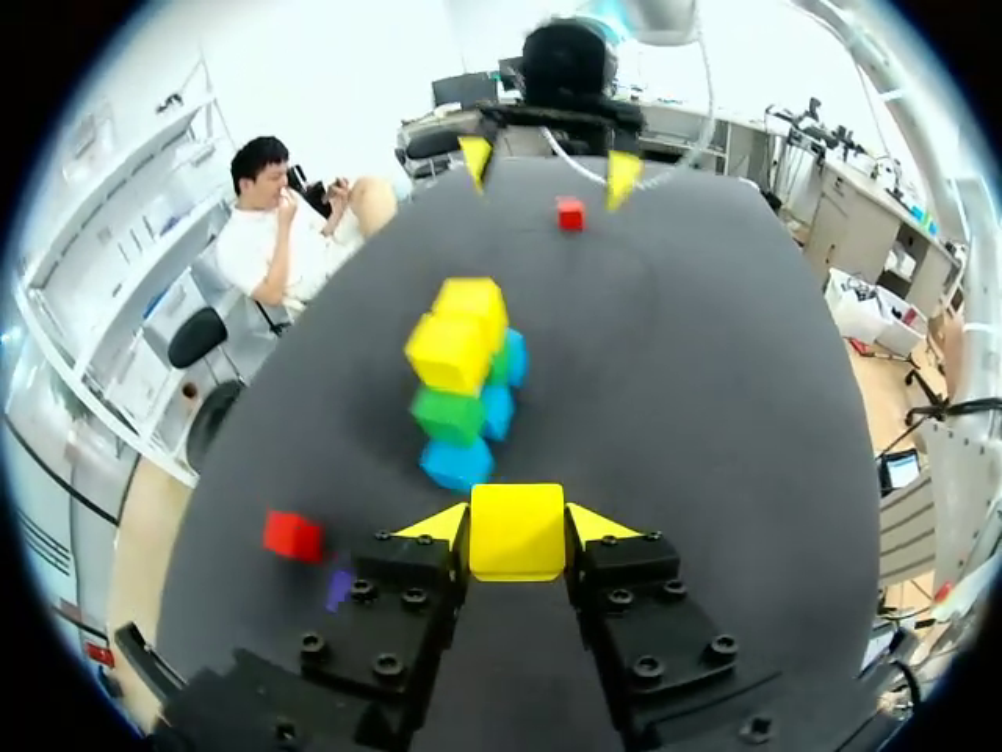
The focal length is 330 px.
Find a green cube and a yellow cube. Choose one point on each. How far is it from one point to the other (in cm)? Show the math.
Green cube: at (450, 419), depth: about 17.9 cm
Yellow cube: at (446, 351), depth: about 16.8 cm
Difference in the image plane: about 3.6 cm
Depth difference = 17.9 - 16.8 = 1.1 cm
Distance = sqrt(difference in the image plane^2 + depth difference^2) = sqrt(3.6^2 + 1.1^2) = 3.8 cm
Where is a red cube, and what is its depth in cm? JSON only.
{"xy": [293, 536], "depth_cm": 17.6}
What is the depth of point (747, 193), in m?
0.434
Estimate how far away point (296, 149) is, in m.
1.292
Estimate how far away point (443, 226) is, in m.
0.450
